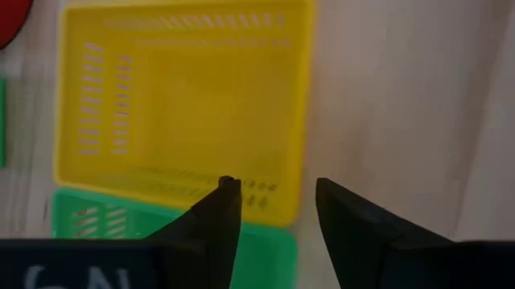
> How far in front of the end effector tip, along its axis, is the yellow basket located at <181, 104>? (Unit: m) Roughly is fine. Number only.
0.10
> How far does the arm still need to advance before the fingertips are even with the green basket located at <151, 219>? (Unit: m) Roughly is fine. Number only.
0.08
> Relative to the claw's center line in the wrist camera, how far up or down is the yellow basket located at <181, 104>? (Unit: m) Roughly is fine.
0.02 up
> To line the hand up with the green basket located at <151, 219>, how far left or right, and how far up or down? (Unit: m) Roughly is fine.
0.10 to the left, 0.07 down
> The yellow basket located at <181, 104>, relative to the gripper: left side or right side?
left
